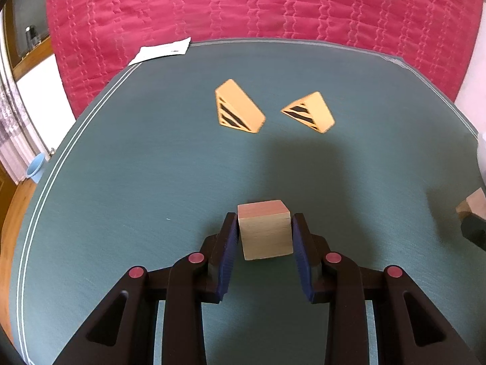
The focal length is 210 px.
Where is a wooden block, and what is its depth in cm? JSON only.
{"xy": [238, 112], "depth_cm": 20.0}
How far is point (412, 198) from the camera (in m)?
0.16
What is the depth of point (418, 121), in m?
0.26
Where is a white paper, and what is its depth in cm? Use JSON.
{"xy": [179, 47], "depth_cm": 40.6}
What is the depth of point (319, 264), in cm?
7.3
